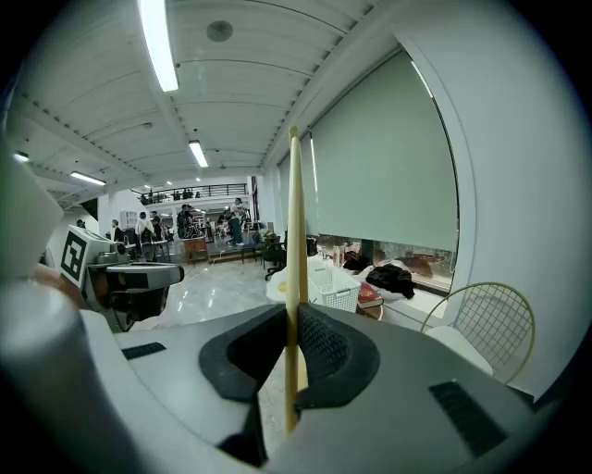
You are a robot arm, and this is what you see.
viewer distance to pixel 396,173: 0.99 metres.
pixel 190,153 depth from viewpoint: 2.55 metres.
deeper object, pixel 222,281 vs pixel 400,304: Pixel 222,281.
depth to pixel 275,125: 2.31 metres.
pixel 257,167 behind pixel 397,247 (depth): 2.94 metres.
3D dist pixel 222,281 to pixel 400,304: 2.72 metres.
